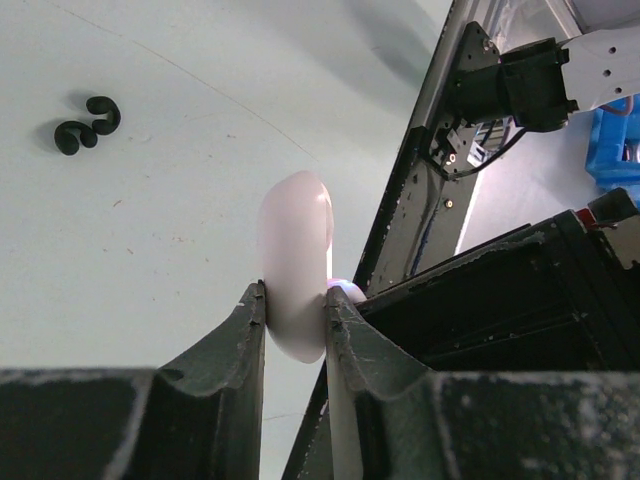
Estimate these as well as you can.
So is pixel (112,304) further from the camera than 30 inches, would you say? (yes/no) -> no
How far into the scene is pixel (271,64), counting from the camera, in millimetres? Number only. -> 390
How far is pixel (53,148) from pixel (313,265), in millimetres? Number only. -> 247
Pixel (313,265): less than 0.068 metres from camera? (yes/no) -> no
